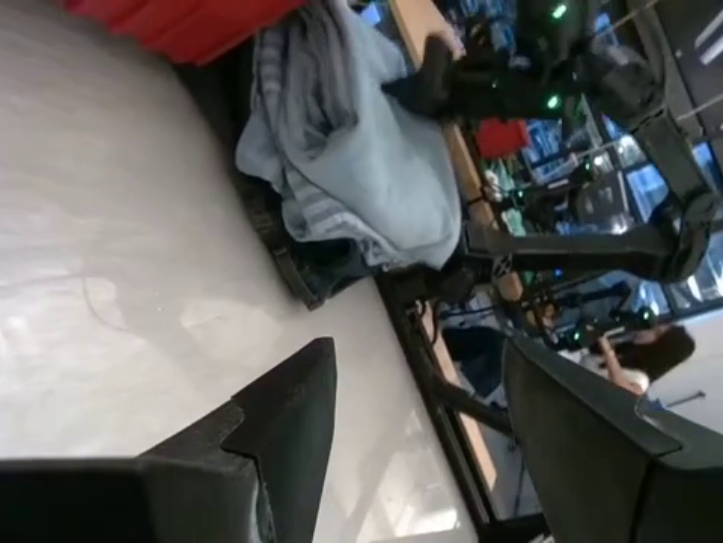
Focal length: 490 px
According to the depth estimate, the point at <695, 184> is 20.1 inches from the camera.
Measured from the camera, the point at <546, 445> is 3.3 inches away.
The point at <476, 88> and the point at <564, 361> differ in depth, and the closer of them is the point at <564, 361>.
